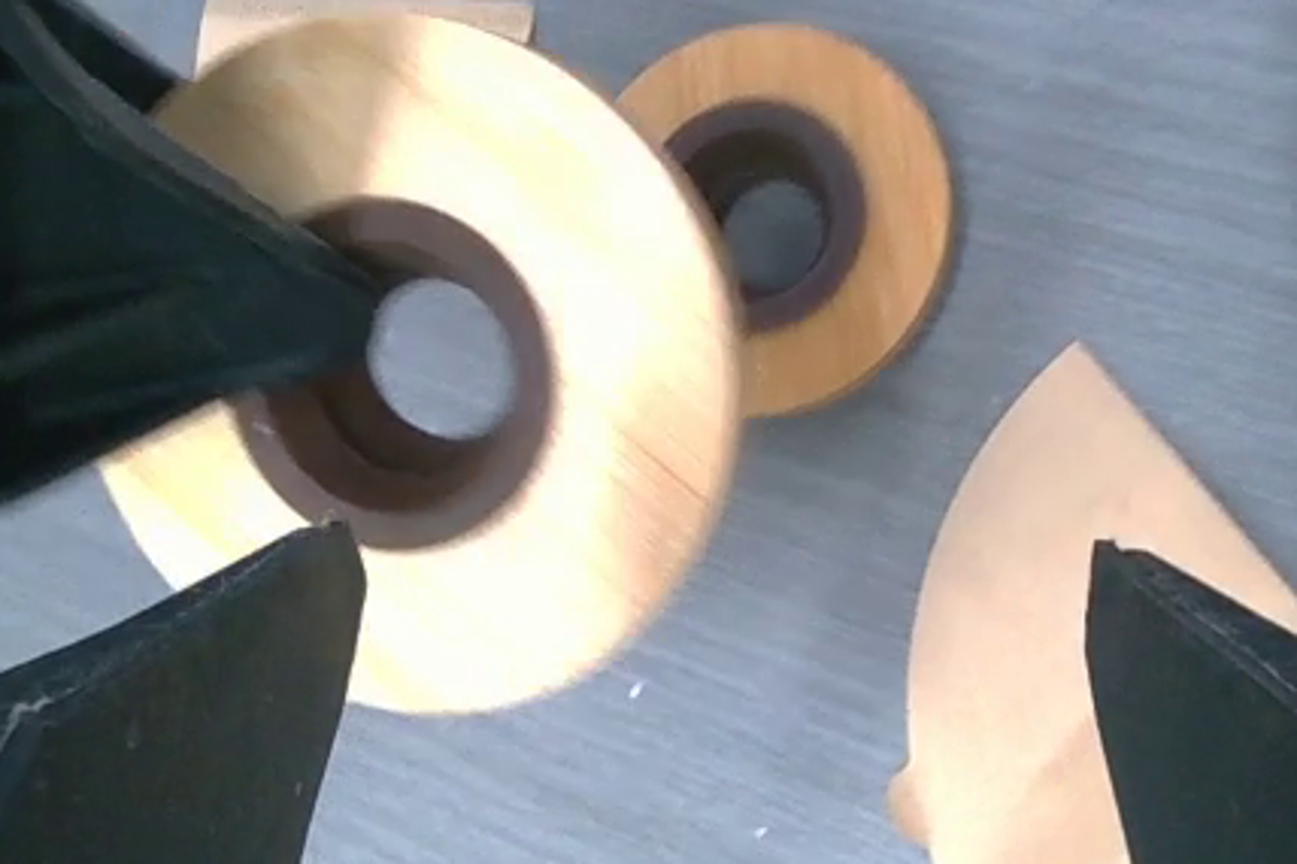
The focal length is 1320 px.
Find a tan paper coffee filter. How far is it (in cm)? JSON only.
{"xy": [1077, 480], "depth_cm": 32.5}
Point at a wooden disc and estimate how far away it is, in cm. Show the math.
Position in the image: (774, 107)
Edges: (739, 28), (881, 366)
Apparent size = sqrt((881 - 739)^2 + (366 - 28)^2) = 367 px
Physical size: about 9.5 cm
Depth = focal length * physical size / apparent size = 1320 * 9.5 / 367 = 34.2 cm
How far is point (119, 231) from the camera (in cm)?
18.1
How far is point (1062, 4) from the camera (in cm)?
33.8
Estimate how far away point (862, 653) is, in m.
0.34
